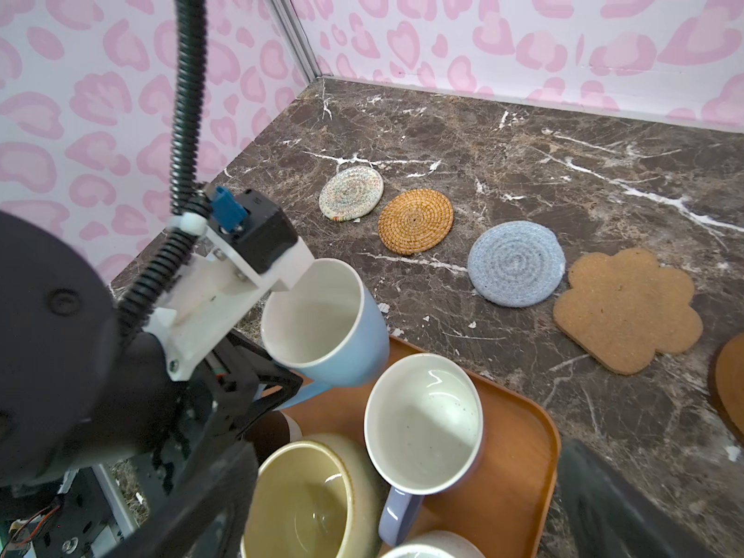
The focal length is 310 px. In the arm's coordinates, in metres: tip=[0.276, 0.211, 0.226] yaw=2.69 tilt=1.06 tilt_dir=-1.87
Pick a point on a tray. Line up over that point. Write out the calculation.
Tray: at (495, 506)
Where the gripper would land: (457, 477)
Gap right in the picture ≈ 0.019 m
Gap up in the picture ≈ -0.016 m
Picture right, in the arm's axes = (cos(yaw), sin(yaw)) = (cos(2.69), sin(2.69)) = (-0.900, 0.436)
Picture up, in the arm's axes = (-sin(yaw), cos(yaw)) = (-0.436, -0.900)
Move = gap right × picture right + gap up × picture up = 0.019 × (-0.900, 0.436) + (-0.016) × (-0.436, -0.900) = (-0.010, 0.023) m
Target = tip + move = (0.276, 0.211) + (-0.010, 0.023) = (0.266, 0.234) m
Length of the move = √((-0.010)² + 0.023²) = 0.025 m
Lined up to begin with (within 0.02 m)? 0.025 ≥ 0.02, so no
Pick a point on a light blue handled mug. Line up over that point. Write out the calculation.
Light blue handled mug: at (347, 349)
Where the gripper would land: (457, 477)
Gap right in the picture ≈ -0.063 m
Gap up in the picture ≈ 0.071 m
Picture right, in the arm's axes = (cos(yaw), sin(yaw)) = (cos(2.69), sin(2.69)) = (-0.900, 0.436)
Picture up, in the arm's axes = (-sin(yaw), cos(yaw)) = (-0.436, -0.900)
Move = gap right × picture right + gap up × picture up = -0.063 × (-0.900, 0.436) + 0.071 × (-0.436, -0.900) = (0.026, -0.091) m
Target = tip + move = (0.276, 0.211) + (0.026, -0.091) = (0.302, 0.120) m
Length of the move = √(0.026² + (-0.091)²) = 0.095 m
Lined up to begin with (within 0.02 m)? 0.095 ≥ 0.02, so no
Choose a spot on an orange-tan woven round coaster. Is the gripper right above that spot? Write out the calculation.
Orange-tan woven round coaster: at (418, 215)
Where the gripper would land: (457, 477)
Gap right in the picture ≈ -0.034 m
Gap up in the picture ≈ 0.294 m
Picture right, in the arm's axes = (cos(yaw), sin(yaw)) = (cos(2.69), sin(2.69)) = (-0.900, 0.436)
Picture up, in the arm's axes = (-sin(yaw), cos(yaw)) = (-0.436, -0.900)
Move = gap right × picture right + gap up × picture up = -0.034 × (-0.900, 0.436) + 0.294 × (-0.436, -0.900) = (-0.098, -0.279) m
Target = tip + move = (0.276, 0.211) + (-0.098, -0.279) = (0.178, -0.068) m
Length of the move = √((-0.098)² + (-0.279)²) = 0.296 m
Lined up (within 0.02 m)? 0.296 ≥ 0.02, so no
